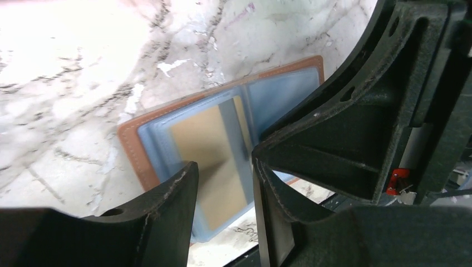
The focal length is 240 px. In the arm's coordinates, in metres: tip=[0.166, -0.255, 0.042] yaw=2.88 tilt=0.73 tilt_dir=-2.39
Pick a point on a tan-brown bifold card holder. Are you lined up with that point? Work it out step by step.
Tan-brown bifold card holder: at (203, 130)
Going straight down, the gripper lands at: (215, 157)
Error right in the picture ≈ -0.007 m
Error up in the picture ≈ 0.020 m
Picture right, in the arm's axes = (cos(yaw), sin(yaw)) = (cos(2.88), sin(2.88)) = (-0.966, 0.259)
Picture up, in the arm's axes = (-sin(yaw), cos(yaw)) = (-0.259, -0.966)
Move = error right * picture right + error up * picture up = -0.007 * (-0.966, 0.259) + 0.020 * (-0.259, -0.966) = (0.002, -0.021) m
Target = tip + move = (0.166, -0.255) + (0.002, -0.021) = (0.168, -0.276) m
Distance to move = sqrt(0.002^2 + (-0.021)^2) = 0.021 m
Lined up (within 0.02 m)? 0.021 >= 0.02, so no
